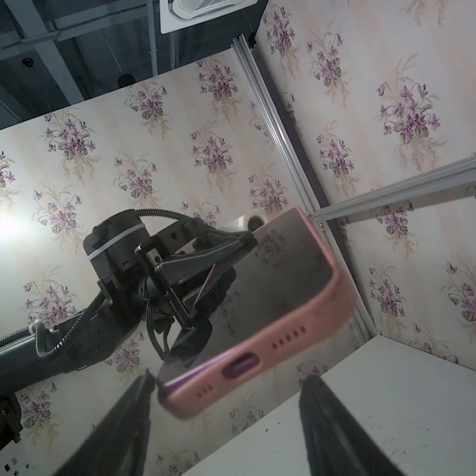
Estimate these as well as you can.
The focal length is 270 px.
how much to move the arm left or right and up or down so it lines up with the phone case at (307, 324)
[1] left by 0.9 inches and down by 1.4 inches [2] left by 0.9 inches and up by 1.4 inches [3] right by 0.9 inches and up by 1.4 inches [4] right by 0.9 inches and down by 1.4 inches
[3] right by 0.9 inches and up by 1.4 inches
